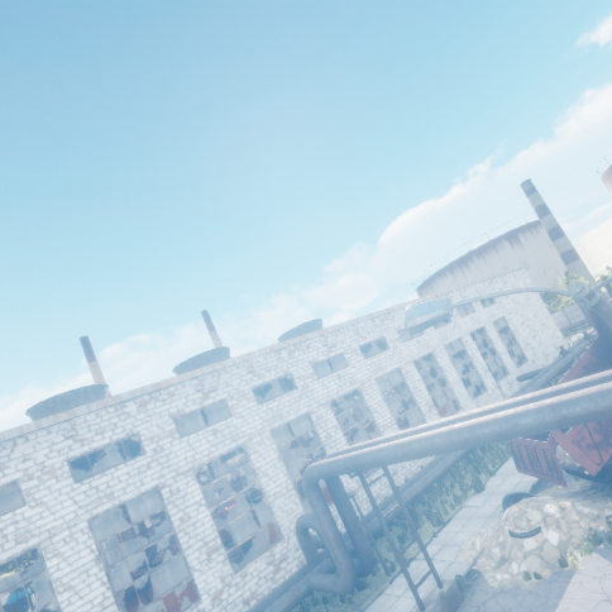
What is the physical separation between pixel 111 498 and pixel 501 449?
20.1m

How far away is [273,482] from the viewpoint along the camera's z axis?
2065 centimetres

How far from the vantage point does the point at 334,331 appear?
2750 cm

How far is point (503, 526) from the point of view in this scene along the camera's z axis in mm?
13094

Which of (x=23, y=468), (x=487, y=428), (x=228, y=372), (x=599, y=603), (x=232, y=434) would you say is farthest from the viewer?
(x=228, y=372)

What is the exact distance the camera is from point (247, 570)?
1815 centimetres

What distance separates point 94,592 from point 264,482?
26.6ft

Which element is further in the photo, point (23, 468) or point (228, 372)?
point (228, 372)

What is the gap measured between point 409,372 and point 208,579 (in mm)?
18601

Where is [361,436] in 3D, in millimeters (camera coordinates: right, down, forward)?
(5892, 14012, 41802)

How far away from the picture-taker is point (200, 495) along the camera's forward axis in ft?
61.1

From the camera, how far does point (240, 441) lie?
20733 millimetres

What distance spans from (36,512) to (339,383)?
16387mm

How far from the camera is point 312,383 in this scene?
81.0ft

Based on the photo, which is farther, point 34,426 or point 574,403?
point 34,426

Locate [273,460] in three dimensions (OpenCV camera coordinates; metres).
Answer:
(-1.67, 8.33, 21.18)

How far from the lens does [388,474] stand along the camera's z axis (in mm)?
12399

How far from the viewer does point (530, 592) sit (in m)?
10.5

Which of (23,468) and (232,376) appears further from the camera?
(232,376)

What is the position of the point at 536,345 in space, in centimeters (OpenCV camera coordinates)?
(2466, 441, 4178)

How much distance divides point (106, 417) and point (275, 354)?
31.1 ft

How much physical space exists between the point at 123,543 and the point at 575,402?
34.5 meters

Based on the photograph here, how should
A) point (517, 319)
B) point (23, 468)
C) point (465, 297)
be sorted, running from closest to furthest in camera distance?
point (23, 468), point (465, 297), point (517, 319)
